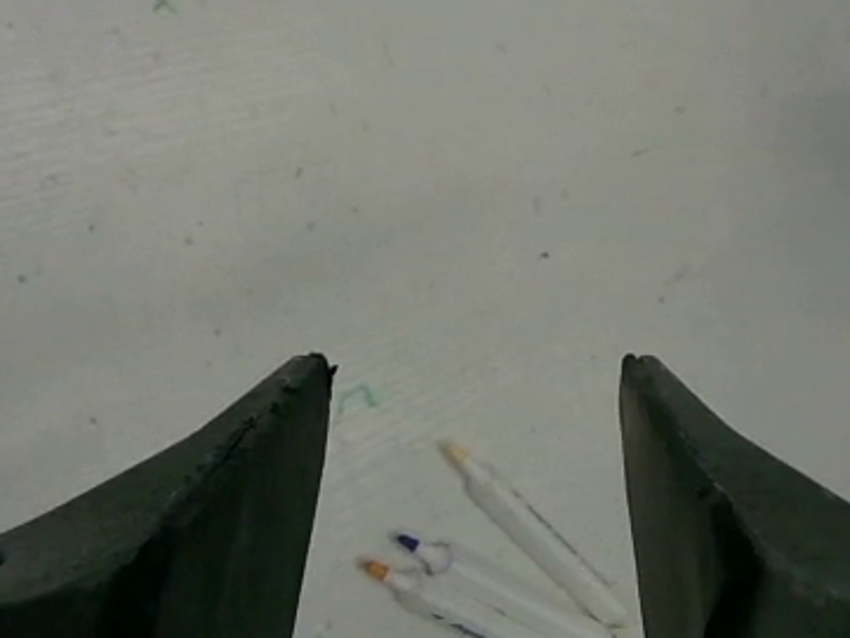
**Question:** I'd like the distance from the camera to the thin white pen near (x=535, y=535). I need it in cm. No need to be exact. Tell me briefly.
**Answer:** The depth of the thin white pen near (x=535, y=535) is 36 cm.

